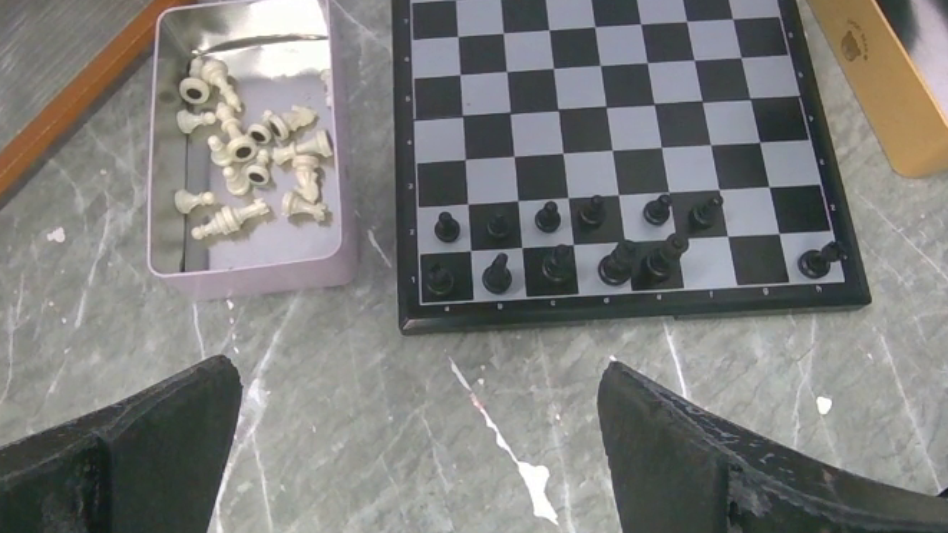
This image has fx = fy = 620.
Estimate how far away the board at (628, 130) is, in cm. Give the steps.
Real size ≈ 27.7 cm
Opposite edges: (397, 144), (823, 120)
Apparent size = sqrt((823 - 397)^2 + (144 - 120)^2) = 427 px
Depth = focal length * real size / apparent size = 620 * 27.7 / 427 = 40.2 cm
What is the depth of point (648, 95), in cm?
40.8
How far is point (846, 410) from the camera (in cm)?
36.2
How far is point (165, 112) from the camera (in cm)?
40.5
